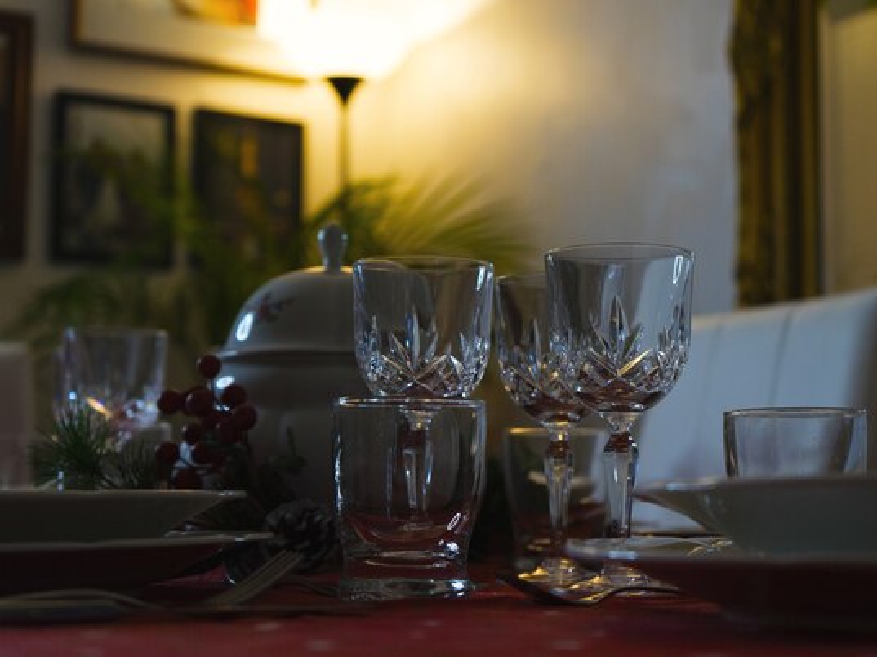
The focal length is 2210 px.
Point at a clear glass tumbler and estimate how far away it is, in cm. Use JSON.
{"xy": [399, 513], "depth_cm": 122.3}
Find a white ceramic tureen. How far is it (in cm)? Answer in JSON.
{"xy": [298, 363], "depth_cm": 153.6}
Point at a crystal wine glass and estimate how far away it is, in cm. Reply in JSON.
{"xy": [621, 345], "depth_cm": 129.1}
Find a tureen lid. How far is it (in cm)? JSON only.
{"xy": [299, 308], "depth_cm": 156.1}
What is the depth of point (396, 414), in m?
1.22
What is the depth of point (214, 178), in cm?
484.6
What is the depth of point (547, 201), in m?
4.18
